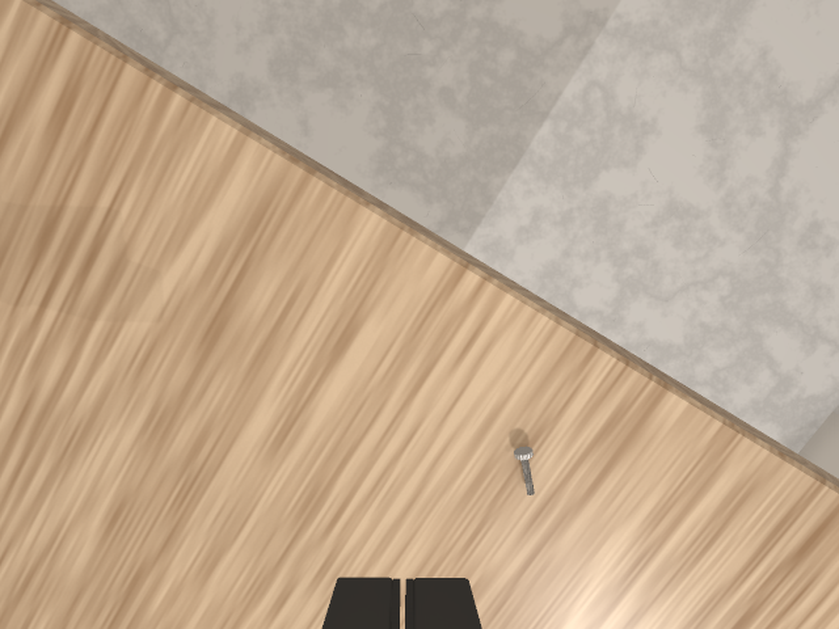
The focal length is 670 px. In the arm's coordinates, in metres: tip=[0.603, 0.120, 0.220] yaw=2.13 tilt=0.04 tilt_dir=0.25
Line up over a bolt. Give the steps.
Bolt: pixel (523, 457)
Going straight down, the gripper lands at: (411, 370)
Gap right in the image ≈ 0.043 m
Gap up in the image ≈ -0.032 m
Image right, in the arm's axes = (cos(yaw), sin(yaw)) = (cos(2.13), sin(2.13)) = (-0.531, 0.848)
Image up, in the arm's axes = (-sin(yaw), cos(yaw)) = (-0.848, -0.531)
Move = gap right · image right + gap up · image up = 0.043 · (-0.531, 0.848) + (-0.032) · (-0.848, -0.531) = (0.004, 0.053) m
Target = tip + move = (0.603, 0.120) + (0.004, 0.053) = (0.607, 0.173) m
Distance to move = √(0.004² + 0.053²) = 0.053 m
Lined up before the move (within 0.02 m)? 0.053 ≥ 0.02, so no
